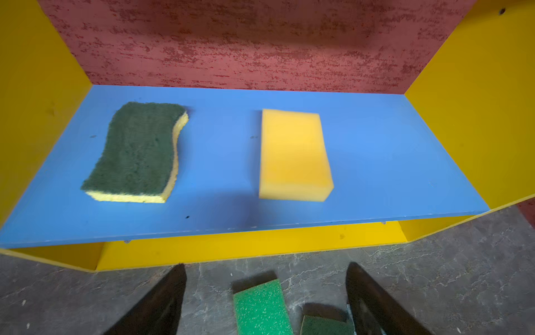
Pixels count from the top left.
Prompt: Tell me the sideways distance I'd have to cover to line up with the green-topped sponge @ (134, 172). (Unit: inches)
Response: About 4.7 inches to the left, I think.

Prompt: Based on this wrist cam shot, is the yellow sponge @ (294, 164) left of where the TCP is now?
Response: nope

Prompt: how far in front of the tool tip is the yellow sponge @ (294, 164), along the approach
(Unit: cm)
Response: 10.7 centimetres in the pointing direction.

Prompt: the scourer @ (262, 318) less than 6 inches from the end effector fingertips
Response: nope

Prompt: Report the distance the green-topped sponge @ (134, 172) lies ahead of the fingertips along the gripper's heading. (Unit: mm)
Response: About 93 millimetres.

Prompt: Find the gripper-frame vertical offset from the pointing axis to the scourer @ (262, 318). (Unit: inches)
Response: You'd move 7.3 inches down.

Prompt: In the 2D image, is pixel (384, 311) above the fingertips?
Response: Nope.

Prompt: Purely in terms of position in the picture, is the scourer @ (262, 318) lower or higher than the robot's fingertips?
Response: In the picture, the scourer @ (262, 318) appears lower than the robot's fingertips.

